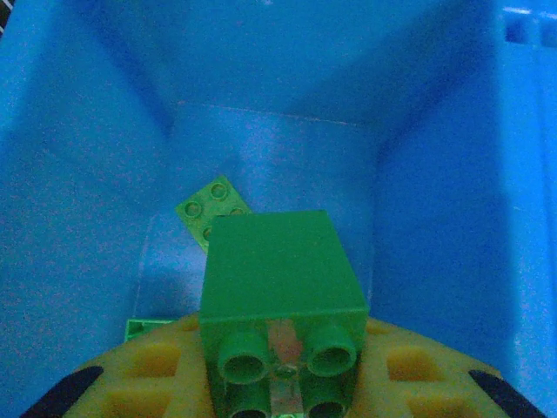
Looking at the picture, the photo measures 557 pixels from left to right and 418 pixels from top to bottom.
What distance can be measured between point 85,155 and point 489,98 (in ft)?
0.440

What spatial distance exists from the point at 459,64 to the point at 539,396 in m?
0.103

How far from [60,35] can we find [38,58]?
0.041ft

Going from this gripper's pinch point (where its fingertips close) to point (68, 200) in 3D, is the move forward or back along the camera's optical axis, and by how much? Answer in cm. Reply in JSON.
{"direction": "forward", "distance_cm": 2.1}

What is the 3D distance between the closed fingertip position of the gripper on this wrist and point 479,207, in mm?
67

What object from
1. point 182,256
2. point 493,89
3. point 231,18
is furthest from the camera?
point 182,256

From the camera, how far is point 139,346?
6.8 cm

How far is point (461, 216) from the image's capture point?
10.6 cm

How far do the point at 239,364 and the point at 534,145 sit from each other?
95 mm

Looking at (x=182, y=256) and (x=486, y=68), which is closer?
(x=486, y=68)

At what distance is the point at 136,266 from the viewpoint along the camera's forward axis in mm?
172

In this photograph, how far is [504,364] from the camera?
0.082m

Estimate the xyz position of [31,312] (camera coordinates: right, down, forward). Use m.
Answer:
(-0.074, 0.031, 0.101)

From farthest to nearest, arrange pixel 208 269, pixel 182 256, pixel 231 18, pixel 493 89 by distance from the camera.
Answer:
1. pixel 182 256
2. pixel 231 18
3. pixel 493 89
4. pixel 208 269

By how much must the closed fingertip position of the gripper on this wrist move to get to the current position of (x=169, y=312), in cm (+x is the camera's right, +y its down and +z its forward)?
(-6.0, 2.1, 8.7)

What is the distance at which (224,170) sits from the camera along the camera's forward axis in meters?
0.200

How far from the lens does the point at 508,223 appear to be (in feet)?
0.283

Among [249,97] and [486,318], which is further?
[249,97]

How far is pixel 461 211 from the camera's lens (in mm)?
106

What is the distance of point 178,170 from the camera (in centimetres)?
19.9

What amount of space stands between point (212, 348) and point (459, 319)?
0.075 metres

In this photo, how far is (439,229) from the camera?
0.118 m

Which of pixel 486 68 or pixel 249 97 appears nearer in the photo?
pixel 486 68

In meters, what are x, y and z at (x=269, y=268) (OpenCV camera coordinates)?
(-0.002, 0.013, 0.073)

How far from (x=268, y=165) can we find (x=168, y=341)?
0.464ft

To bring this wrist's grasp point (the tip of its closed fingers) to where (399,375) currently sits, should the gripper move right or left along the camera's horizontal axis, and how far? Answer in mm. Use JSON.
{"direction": "right", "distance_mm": 23}

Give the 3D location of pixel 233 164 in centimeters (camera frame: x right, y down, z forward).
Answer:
(-2.6, -2.6, 20.1)
